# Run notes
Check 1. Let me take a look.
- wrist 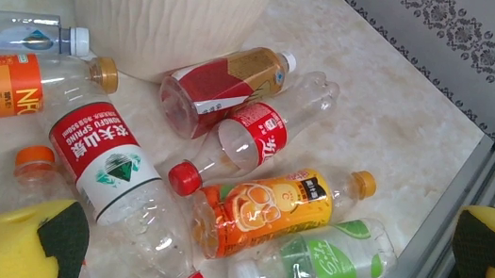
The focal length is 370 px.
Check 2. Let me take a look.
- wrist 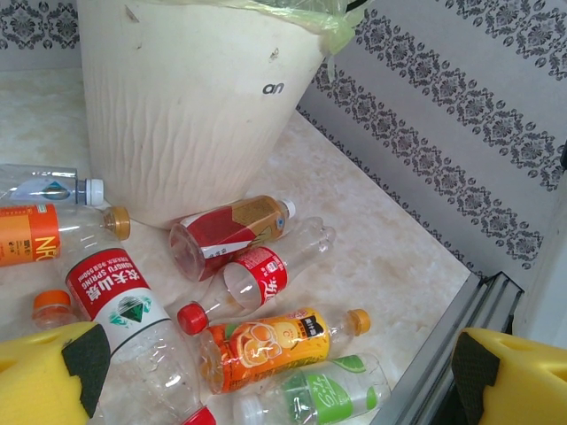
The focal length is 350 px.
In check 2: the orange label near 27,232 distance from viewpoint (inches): 12.9
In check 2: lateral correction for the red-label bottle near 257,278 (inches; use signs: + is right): -1.0
